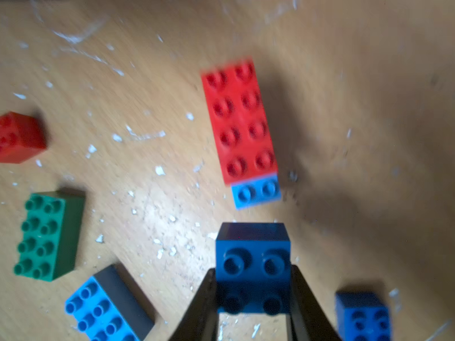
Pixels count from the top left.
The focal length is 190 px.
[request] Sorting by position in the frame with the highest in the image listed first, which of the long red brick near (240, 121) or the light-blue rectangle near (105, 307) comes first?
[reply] the long red brick
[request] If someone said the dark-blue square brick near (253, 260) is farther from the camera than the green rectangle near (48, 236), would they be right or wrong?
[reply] wrong
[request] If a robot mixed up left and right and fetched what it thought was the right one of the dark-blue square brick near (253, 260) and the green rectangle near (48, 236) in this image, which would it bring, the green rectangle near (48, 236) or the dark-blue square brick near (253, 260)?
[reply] the green rectangle
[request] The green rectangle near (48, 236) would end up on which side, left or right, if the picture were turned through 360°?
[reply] left
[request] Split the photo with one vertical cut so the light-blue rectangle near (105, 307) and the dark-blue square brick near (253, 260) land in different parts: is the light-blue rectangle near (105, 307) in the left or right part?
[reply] left
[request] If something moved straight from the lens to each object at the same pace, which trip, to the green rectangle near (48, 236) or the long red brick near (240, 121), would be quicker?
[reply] the long red brick
